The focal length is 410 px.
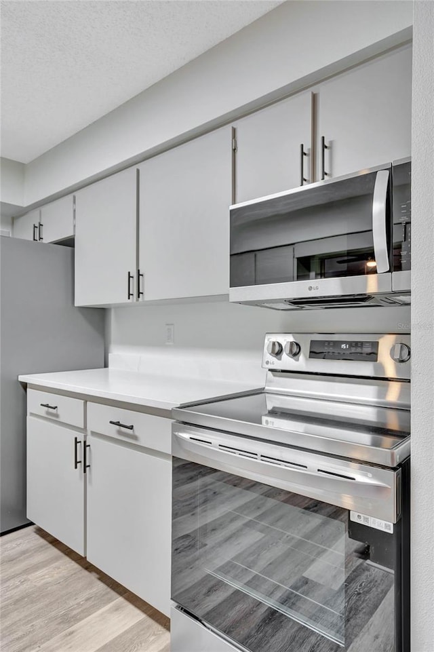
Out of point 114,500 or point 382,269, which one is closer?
point 382,269

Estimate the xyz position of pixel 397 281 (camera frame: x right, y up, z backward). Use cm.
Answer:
(52, 13, -118)

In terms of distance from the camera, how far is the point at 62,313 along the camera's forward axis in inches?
107

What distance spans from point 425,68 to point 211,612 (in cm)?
163

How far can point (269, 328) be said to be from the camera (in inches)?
76.1

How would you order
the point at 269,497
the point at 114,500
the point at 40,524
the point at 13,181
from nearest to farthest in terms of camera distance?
the point at 269,497
the point at 114,500
the point at 40,524
the point at 13,181

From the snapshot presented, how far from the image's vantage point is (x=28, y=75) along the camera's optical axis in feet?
6.75

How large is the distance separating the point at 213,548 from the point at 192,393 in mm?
602

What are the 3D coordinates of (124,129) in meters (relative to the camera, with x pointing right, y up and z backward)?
(-0.51, 1.08, -2.28)

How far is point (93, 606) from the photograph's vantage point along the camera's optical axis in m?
1.79

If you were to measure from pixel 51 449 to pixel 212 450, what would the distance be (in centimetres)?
132

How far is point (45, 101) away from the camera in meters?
2.27

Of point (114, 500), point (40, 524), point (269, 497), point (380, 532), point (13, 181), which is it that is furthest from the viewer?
point (13, 181)

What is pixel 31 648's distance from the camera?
5.14 ft

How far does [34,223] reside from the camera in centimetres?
305

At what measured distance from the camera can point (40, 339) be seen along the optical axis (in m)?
2.60

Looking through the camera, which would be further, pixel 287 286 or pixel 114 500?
pixel 114 500

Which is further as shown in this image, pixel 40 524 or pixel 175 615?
pixel 40 524

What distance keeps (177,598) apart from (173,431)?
1.89ft

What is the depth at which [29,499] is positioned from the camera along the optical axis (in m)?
2.44

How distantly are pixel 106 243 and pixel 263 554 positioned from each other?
184cm

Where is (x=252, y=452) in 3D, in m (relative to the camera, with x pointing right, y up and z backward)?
(0.10, -0.37, -1.20)

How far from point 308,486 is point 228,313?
3.84 feet
